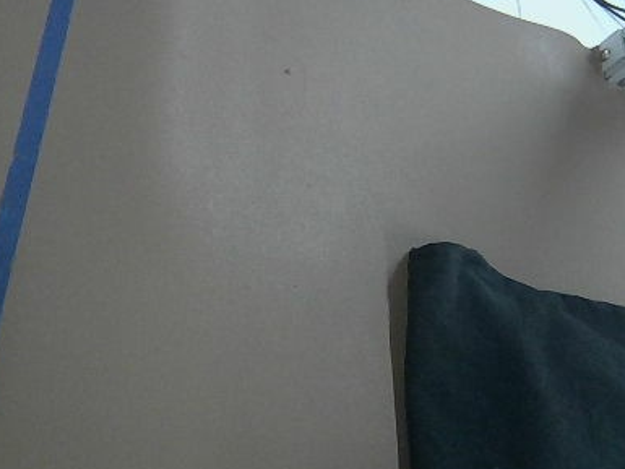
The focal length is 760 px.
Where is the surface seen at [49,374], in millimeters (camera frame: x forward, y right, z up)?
(292, -101, -54)

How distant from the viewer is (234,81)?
0.395m

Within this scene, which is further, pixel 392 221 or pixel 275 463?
pixel 392 221

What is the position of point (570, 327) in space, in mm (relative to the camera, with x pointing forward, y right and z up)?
(420, 144, -52)

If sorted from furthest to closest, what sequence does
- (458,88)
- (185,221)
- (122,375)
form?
(458,88)
(185,221)
(122,375)

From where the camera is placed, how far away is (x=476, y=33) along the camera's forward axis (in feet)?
1.664

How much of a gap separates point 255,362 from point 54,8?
0.195 metres

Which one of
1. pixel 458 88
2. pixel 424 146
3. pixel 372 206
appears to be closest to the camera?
pixel 372 206

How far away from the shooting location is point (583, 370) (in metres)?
0.410

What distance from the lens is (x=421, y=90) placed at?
458mm

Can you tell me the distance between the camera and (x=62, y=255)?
31.4 cm

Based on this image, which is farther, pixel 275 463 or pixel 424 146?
pixel 424 146

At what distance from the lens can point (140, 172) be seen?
13.68 inches

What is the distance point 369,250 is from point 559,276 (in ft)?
0.431

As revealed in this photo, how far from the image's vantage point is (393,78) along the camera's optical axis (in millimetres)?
451

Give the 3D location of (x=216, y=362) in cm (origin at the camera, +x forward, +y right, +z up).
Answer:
(32.5, -4.1, -5.5)

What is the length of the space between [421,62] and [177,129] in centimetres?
17.6

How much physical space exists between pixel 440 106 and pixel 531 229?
0.303ft

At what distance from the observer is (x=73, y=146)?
33.8 centimetres

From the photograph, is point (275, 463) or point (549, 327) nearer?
point (275, 463)

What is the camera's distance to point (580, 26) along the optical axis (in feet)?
2.540

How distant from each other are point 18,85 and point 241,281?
132 mm

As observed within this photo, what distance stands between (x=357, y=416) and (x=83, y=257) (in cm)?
14.1
